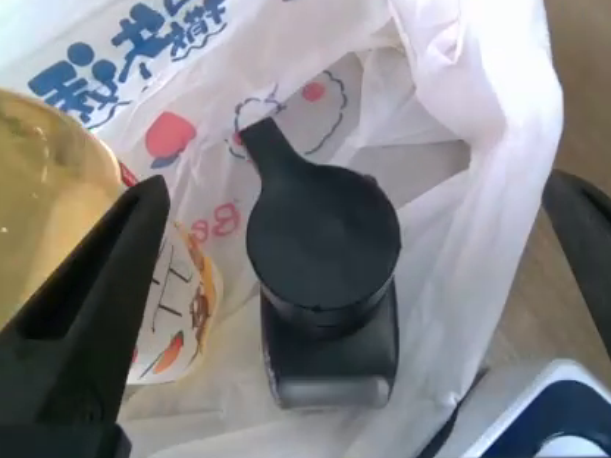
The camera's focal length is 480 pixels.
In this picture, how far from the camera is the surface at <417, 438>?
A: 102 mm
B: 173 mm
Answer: B
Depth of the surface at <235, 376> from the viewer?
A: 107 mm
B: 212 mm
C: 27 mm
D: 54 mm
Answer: B
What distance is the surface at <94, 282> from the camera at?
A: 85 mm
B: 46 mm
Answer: A
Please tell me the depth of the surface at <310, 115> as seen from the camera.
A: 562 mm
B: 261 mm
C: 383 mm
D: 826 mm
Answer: B
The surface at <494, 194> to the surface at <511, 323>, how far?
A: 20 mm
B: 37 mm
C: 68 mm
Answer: C
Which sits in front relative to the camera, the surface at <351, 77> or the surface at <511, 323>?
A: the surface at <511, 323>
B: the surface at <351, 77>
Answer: A
